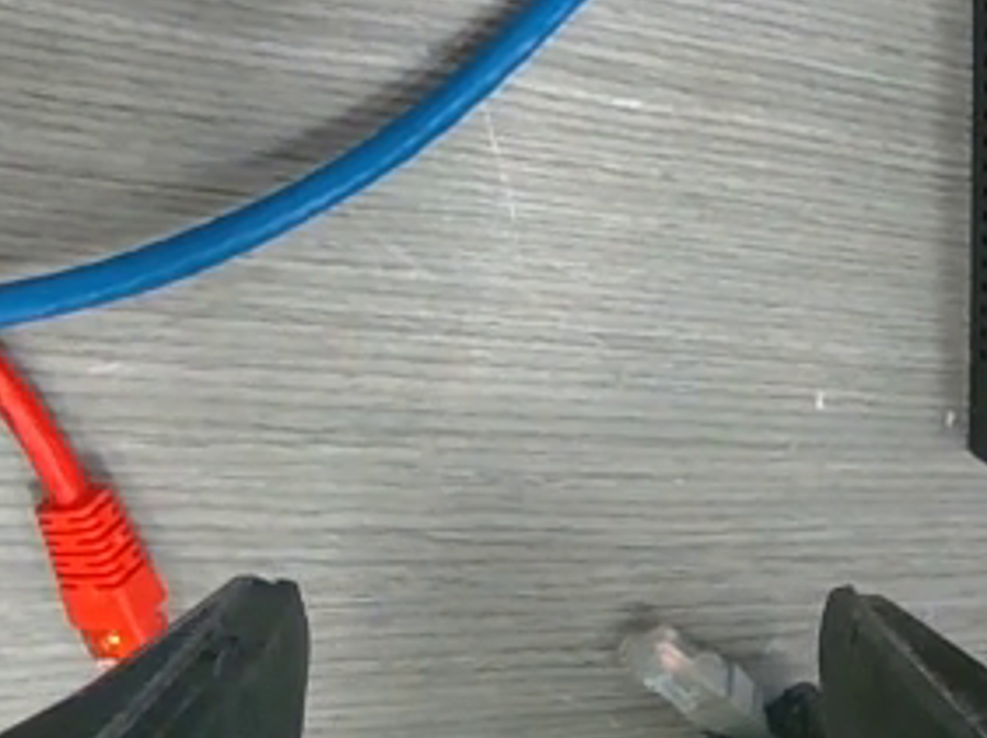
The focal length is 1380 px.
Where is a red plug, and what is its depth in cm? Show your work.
Location: (110, 582)
Edge pixels: (61, 591), (144, 553)
Size in the image = sqrt((144 - 61)**2 + (591 - 553)**2) = 91 px
Real size ~ 1.4 cm
Depth = focal length * real size / size in the image = 1380 * 1.4 / 91 = 21.2 cm
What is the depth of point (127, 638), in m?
0.218
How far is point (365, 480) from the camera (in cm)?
23.5
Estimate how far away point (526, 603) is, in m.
0.261
